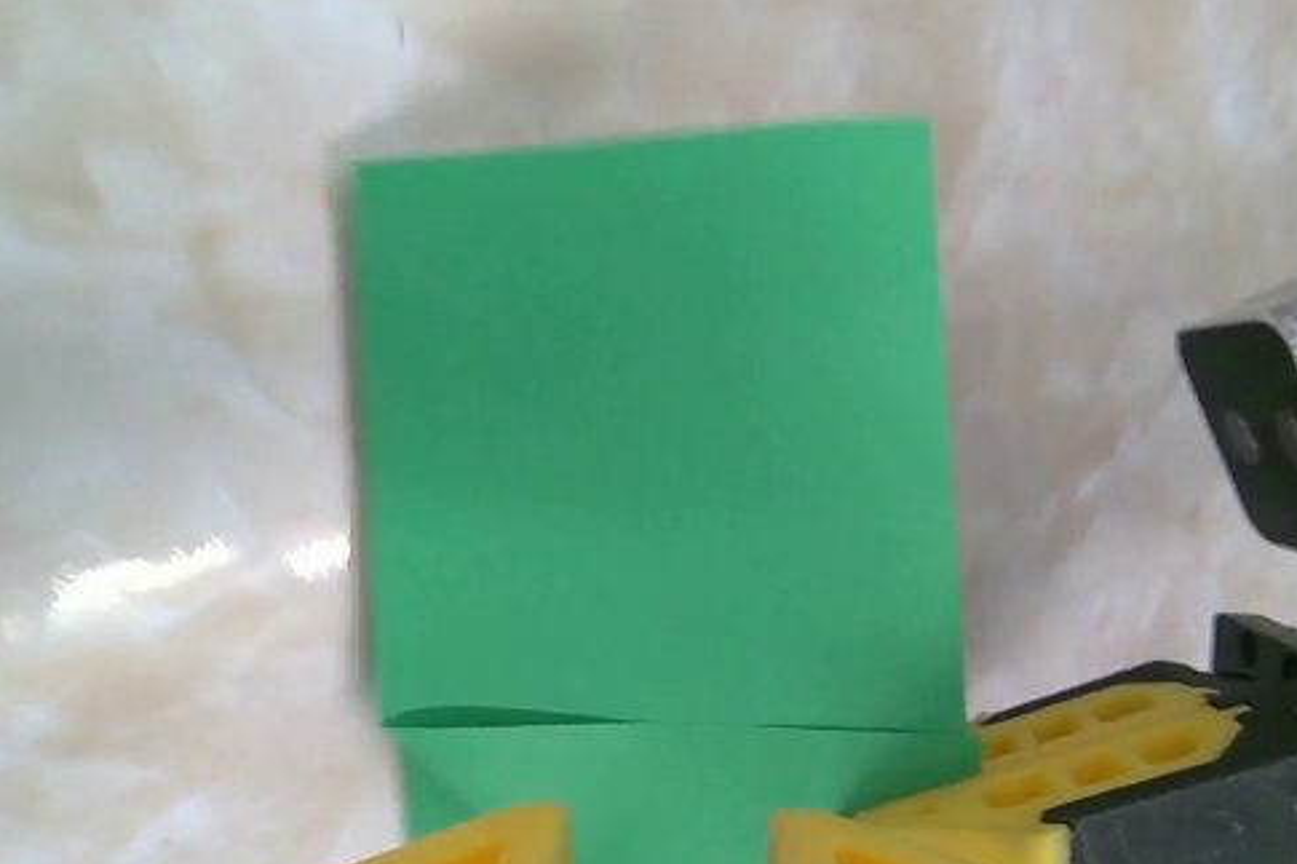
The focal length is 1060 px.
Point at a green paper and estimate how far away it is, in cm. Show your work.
Pixel: (661, 490)
Opposite edges: (362, 456), (946, 422)
Size in the image = sqrt((946 - 362)^2 + (456 - 422)^2) = 585 px
True size ≈ 9.3 cm
Depth = focal length * true size / size in the image = 1060 * 9.3 / 585 = 16.9 cm
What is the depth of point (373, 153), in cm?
18.1
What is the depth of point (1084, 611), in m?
0.29
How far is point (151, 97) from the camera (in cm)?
16.1
